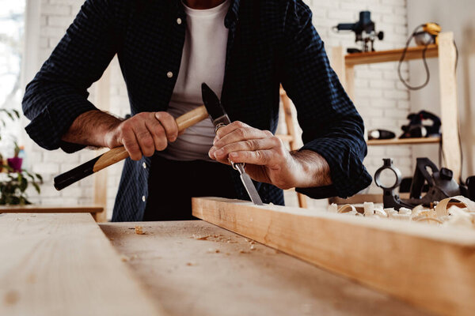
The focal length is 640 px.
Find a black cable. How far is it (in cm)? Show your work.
Position in the image: (423, 58)
Edges: (414, 28), (414, 90)
Apparent size = 90 − 28 = 62 px
True size ≈ 28.0 cm
Distance from the camera = focal length × true size ÷ apparent size = 640 × 28.0 ÷ 62 = 289.0 cm
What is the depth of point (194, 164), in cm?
159.2
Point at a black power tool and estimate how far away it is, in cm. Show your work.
Position in the image: (419, 178)
Edges: (378, 186), (456, 182)
Apparent size = √((456 − 378)² + (186 − 182)²) = 78 px
True size ≈ 21.2 cm
Distance from the camera = focal length × true size ÷ apparent size = 640 × 21.2 ÷ 78 = 173.9 cm
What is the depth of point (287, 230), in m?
1.154
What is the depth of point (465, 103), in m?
2.689
